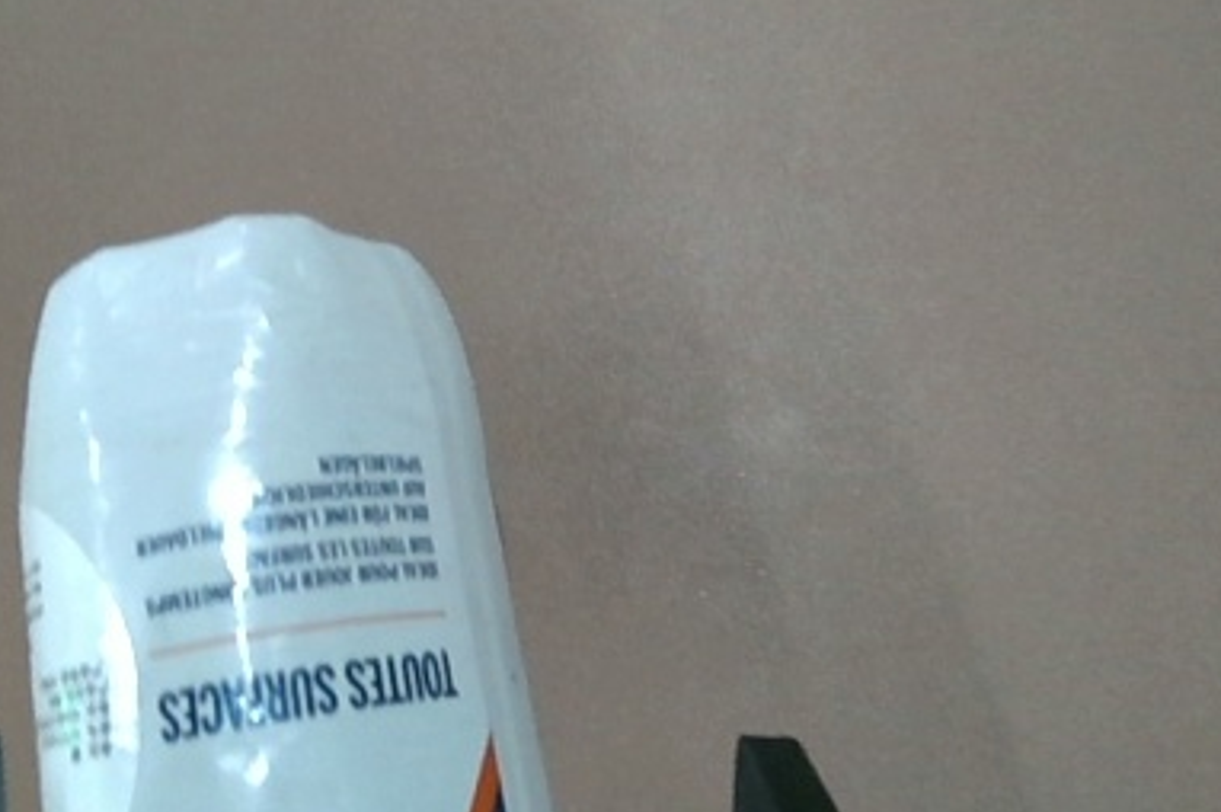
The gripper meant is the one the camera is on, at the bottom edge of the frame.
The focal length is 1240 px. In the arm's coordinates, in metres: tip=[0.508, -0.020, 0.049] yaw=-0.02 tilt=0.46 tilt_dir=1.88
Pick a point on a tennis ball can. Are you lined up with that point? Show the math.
Tennis ball can: pixel (279, 647)
Where the gripper would land: (370, 808)
Gap right in the picture ≈ -0.006 m
Gap up in the picture ≈ 0.019 m
Picture right, in the arm's axes = (cos(yaw), sin(yaw)) = (cos(-0.02), sin(-0.02)) = (1.000, -0.020)
Picture up, in the arm's axes = (-sin(yaw), cos(yaw)) = (0.020, 1.000)
Move = gap right * picture right + gap up * picture up = -0.006 * (1.000, -0.020) + 0.019 * (0.020, 1.000) = (-0.006, 0.019) m
Goal = tip + move = (0.508, -0.020) + (-0.006, 0.019) = (0.502, -0.001) m
Distance to move = sqrt((-0.006)^2 + 0.019^2) = 0.01992 m
Lined up (within 0.02 m)? 0.01992 < 0.02, so yes
